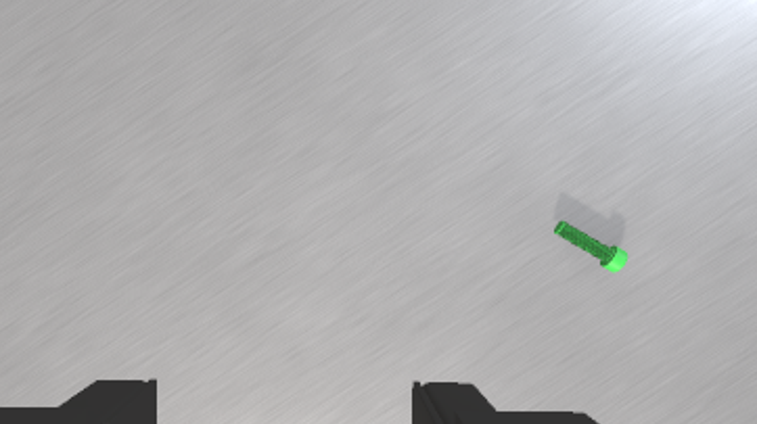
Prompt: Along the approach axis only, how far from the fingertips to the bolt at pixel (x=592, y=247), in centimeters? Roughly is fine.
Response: 8 cm

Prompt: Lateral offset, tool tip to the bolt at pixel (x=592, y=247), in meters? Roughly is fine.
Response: Right 0.11 m

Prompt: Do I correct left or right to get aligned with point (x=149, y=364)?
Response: Left

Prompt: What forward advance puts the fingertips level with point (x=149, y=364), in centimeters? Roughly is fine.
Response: 9 cm

